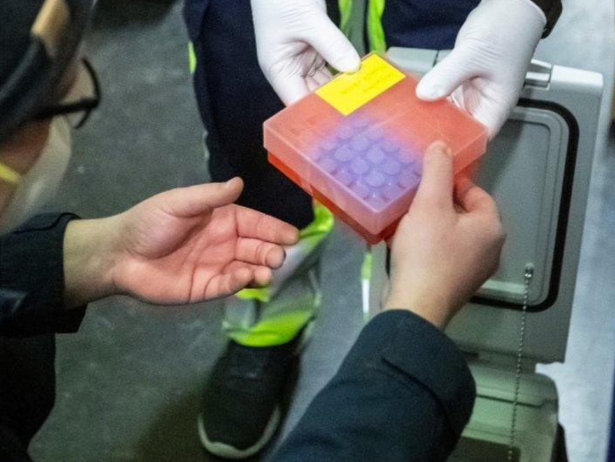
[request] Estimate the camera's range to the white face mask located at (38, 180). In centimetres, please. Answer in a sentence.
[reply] In camera coordinates, the white face mask located at (38, 180) has a depth of 105.6 centimetres.
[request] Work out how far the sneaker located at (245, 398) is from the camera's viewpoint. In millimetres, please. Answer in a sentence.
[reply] The distance from the camera to the sneaker located at (245, 398) is 1603 millimetres.
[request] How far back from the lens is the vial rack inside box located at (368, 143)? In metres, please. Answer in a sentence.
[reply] In camera coordinates, the vial rack inside box located at (368, 143) has a depth of 1.142 metres.
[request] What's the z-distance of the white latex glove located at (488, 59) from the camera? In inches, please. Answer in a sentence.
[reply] Along the camera's viewing axis, the white latex glove located at (488, 59) is 46.5 inches out.
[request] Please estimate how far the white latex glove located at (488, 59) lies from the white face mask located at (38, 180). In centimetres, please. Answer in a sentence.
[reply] From the white latex glove located at (488, 59) to the white face mask located at (38, 180) it is 41.4 centimetres.
